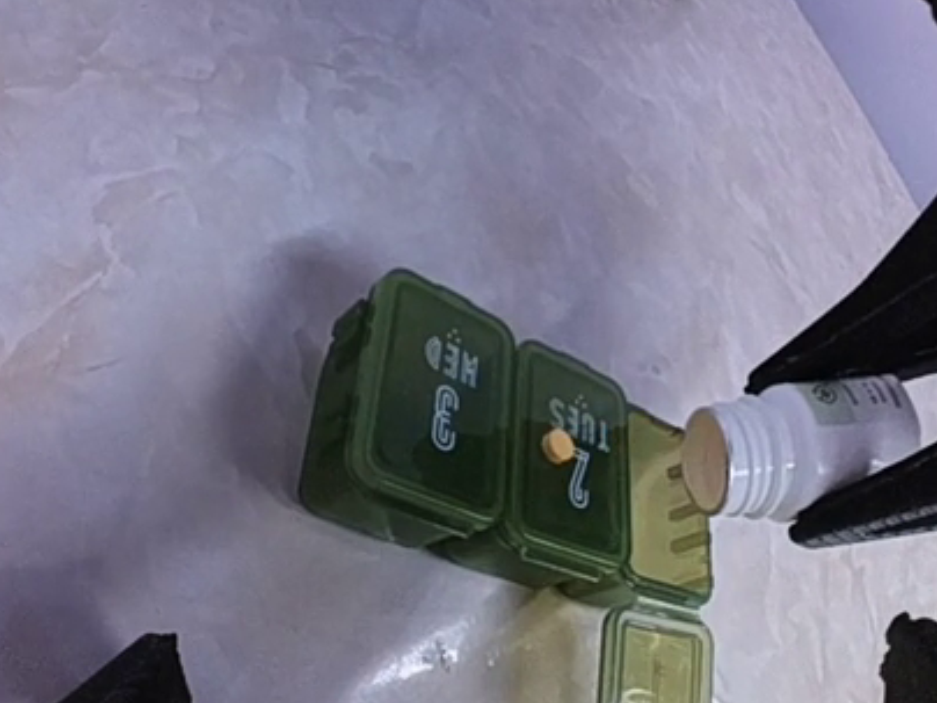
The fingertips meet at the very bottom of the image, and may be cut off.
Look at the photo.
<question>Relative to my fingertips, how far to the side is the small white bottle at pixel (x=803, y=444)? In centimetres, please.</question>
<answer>Right by 5.2 centimetres</answer>
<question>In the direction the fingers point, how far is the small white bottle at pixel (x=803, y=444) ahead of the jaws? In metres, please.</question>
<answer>0.057 metres</answer>
